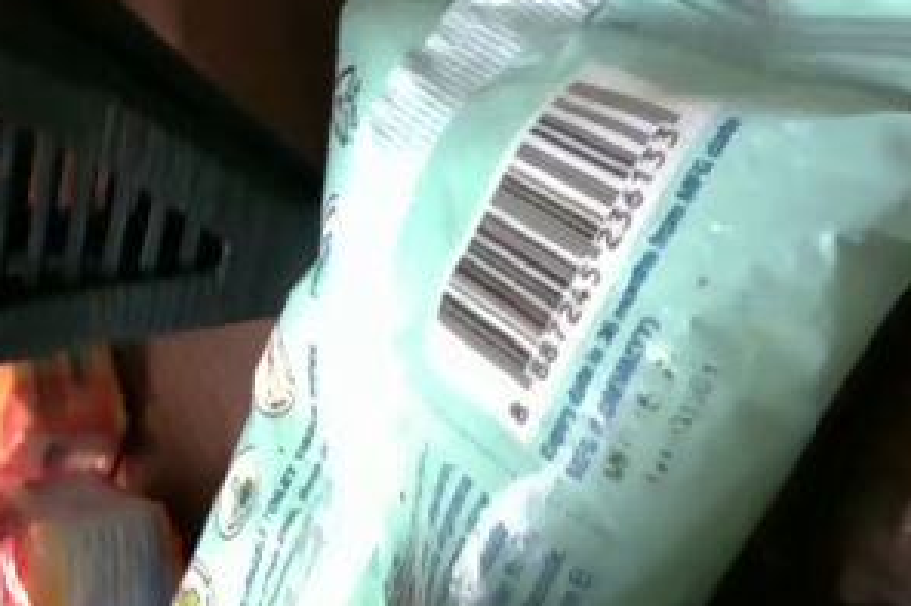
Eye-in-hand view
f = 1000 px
(1) Does the packet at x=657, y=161 need moving right or left to be centred horizontally in the frame?
A. left B. right
Solution: A.
(2) Measured from the camera's view, what's the offset of the packet at x=657, y=161 from the barcode at x=583, y=173 in left/right, up/down and forward/back? (in mm)
Solution: right: 5 mm / up: 0 mm / back: 5 mm
